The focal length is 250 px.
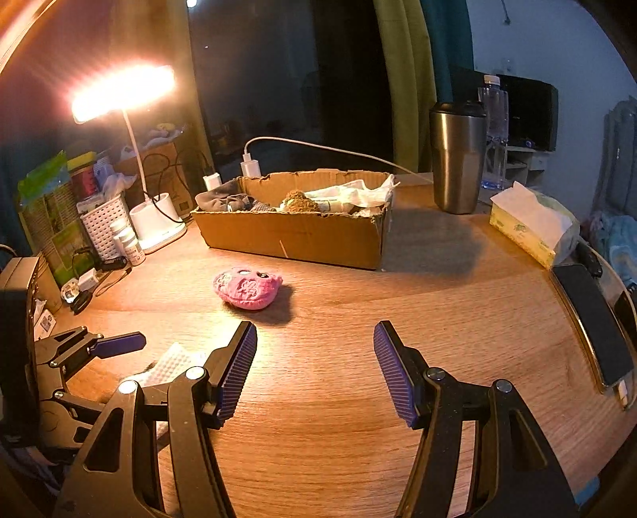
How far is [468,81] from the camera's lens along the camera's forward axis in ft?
2.971

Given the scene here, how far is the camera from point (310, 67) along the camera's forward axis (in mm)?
697

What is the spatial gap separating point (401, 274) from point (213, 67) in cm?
82.8

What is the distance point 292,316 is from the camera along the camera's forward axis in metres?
0.224

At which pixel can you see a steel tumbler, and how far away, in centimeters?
(458, 159), 27.3 centimeters

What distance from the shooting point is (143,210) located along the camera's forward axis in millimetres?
371

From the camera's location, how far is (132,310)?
0.257 meters

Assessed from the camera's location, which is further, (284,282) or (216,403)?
(284,282)

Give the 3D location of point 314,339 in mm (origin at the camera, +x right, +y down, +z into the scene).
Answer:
(-1, 66, 199)

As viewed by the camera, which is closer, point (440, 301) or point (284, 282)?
point (440, 301)

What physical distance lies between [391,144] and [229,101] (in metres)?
0.648

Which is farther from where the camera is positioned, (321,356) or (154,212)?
(154,212)

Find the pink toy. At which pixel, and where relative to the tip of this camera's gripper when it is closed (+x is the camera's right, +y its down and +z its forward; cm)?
(247,289), offset (-6.4, -1.0, 9.2)

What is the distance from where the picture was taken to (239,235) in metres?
0.300

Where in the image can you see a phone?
(597, 323)

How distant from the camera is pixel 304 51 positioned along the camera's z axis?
65.8cm

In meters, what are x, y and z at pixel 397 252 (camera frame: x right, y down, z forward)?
(0.096, -0.009, 0.275)

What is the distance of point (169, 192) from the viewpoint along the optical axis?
0.451 m

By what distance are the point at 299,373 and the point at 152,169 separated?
18.55 inches

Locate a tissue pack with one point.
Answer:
(530, 227)

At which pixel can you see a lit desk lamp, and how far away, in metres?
(155,223), 0.394 metres

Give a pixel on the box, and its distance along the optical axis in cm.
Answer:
(291, 235), 26.5 cm

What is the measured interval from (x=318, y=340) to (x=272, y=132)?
2.558 feet
